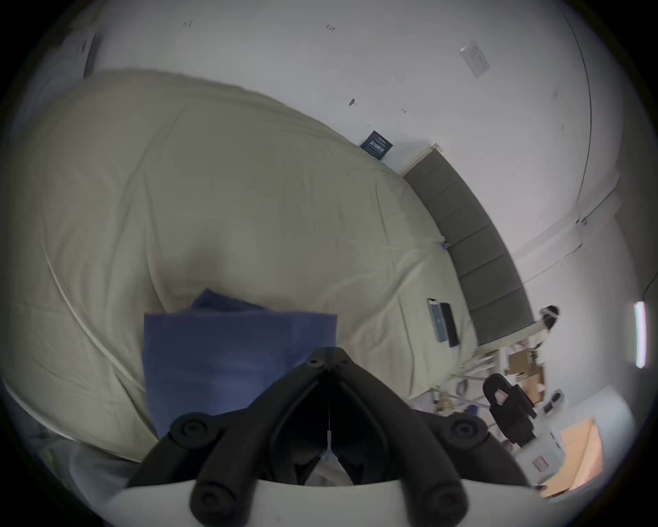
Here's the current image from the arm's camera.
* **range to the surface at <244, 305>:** 0.220m.
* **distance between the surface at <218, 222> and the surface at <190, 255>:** 0.067m.
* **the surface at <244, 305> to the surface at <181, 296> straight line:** 0.078m.
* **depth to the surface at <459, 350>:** 0.587m.
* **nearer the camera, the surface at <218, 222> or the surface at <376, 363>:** The surface at <218, 222>.
